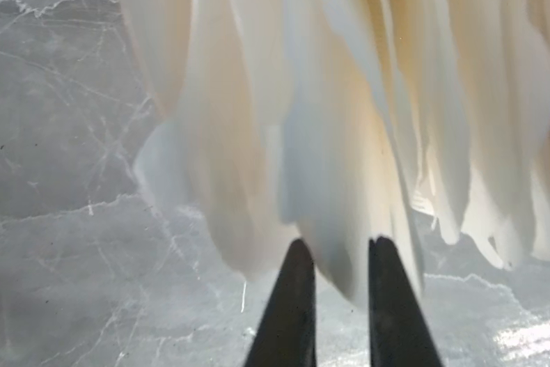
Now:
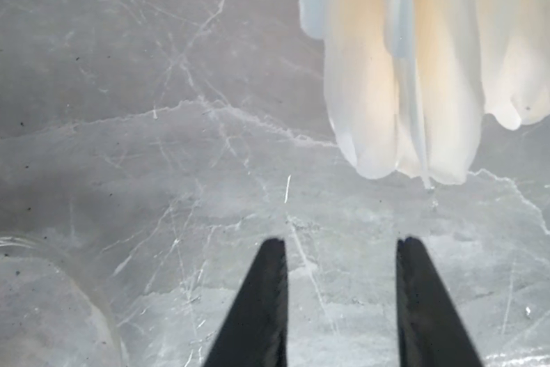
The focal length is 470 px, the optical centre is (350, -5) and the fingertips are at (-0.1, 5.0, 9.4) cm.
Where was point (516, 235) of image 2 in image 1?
[515, 352]
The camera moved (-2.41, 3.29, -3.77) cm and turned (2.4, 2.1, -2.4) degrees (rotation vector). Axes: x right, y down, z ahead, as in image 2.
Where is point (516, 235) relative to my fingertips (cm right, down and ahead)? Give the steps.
In image 1: (515, 352)
Lens distortion: small
Corrected for the turn = (515, 352) rotated by (-2.4, -2.1, 2.4) degrees = (485, 386)
Shift in y = 386 - 235 = 151 px
Pixels from centre = 386 - (-5) = 391 px
Depth = (focal length · move down - pixels from centre · move ahead) / shift = (470 · 3.29 - 391 · (-3.77)) / 151 = (1546.3 - (-1474.07)) / 151 = 3020.37 / 151 = 20.0 cm
Right of the camera ≈ 7.1 cm
Down from the camera ≈ 9.6 cm
Offset = (right, down, depth) - fingertips = (7.1, 9.6, 20.0) - (-0.1, 5.0, 9.4) = (7.2, 4.6, 10.6) cm
Would closing now pinch that exact spot? no
